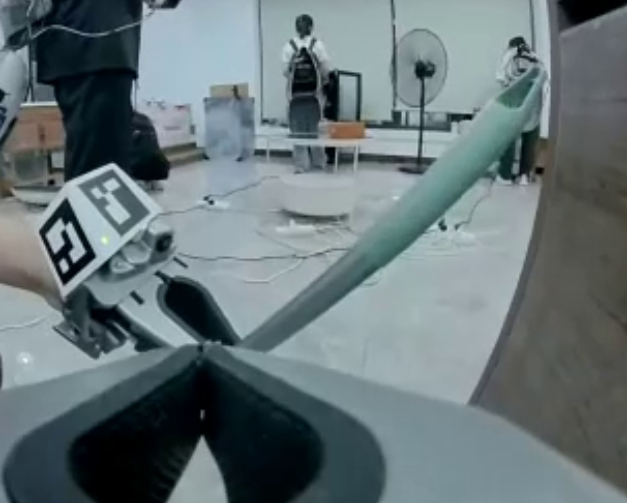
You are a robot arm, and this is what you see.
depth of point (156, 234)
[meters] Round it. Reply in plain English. Along the camera's viewing axis, point (156, 234) is 0.23 m out.
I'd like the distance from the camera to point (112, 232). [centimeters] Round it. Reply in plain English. Point (112, 232) is at a depth of 19 cm.
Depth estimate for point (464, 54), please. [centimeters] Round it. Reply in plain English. The distance from the camera to point (464, 54) is 338 cm.
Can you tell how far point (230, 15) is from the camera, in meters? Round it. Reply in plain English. In camera coordinates, point (230, 15) has a depth of 3.47 m.
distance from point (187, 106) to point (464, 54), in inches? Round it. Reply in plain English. Between point (187, 106) and point (464, 54), the distance is 147 in.
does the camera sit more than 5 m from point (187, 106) no
